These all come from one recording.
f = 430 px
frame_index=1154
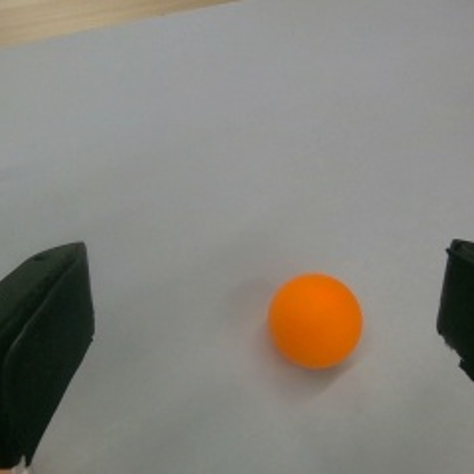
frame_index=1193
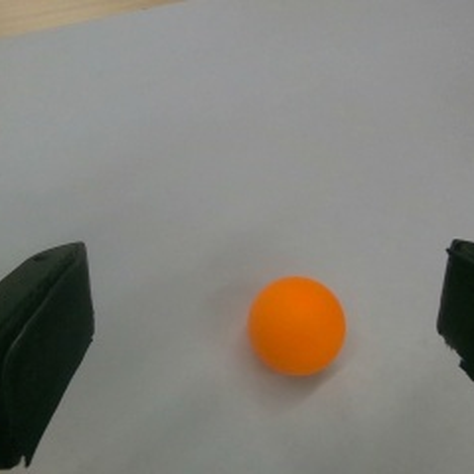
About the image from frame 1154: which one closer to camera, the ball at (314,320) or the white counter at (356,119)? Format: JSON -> {"value": "ball"}
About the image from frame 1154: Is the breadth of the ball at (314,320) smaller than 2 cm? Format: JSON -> {"value": false}
